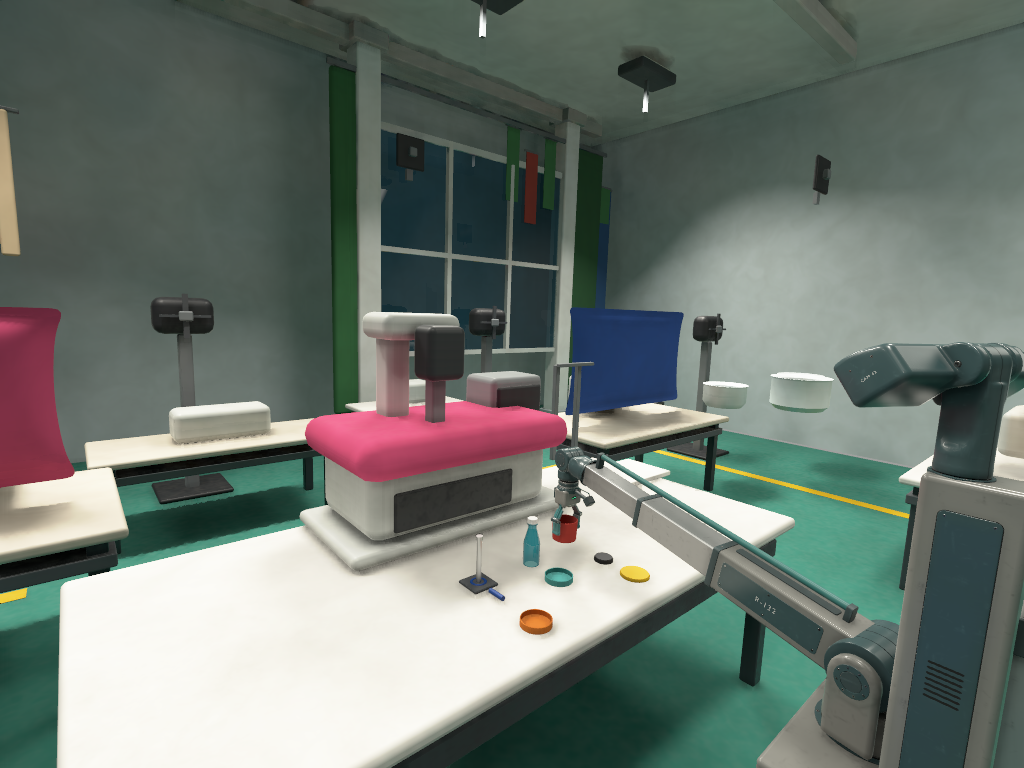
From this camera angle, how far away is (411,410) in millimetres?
2137

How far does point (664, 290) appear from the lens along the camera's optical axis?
831.3 centimetres

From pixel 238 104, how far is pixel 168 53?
0.70 m

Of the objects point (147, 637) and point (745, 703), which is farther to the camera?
point (745, 703)

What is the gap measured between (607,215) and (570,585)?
25.181ft

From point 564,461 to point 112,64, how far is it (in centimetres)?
615.5

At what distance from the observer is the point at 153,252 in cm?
532.1

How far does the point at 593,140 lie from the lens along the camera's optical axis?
29.273ft

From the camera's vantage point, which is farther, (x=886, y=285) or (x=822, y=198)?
(x=822, y=198)

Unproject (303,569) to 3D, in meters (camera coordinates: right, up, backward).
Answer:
(-0.666, -0.593, -1.652)

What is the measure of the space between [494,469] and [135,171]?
5.42 metres

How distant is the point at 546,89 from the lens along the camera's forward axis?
695.4cm

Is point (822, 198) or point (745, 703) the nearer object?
point (745, 703)

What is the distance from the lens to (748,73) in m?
6.32

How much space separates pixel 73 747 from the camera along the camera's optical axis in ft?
3.18

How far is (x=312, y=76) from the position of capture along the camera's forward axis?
6.10 m

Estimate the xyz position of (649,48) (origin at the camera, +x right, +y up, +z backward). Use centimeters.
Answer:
(154.4, 376.7, -580.5)

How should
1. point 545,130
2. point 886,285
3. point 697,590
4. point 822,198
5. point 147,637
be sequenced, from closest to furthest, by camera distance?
point 147,637, point 697,590, point 886,285, point 822,198, point 545,130

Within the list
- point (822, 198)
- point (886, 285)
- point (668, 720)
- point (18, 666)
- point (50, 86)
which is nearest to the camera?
point (668, 720)

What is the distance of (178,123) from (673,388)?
18.696ft

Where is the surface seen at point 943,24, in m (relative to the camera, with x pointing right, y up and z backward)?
(4.306, 3.588, -5.159)

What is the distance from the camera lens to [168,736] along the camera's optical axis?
3.285 ft

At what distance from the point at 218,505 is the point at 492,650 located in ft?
12.15
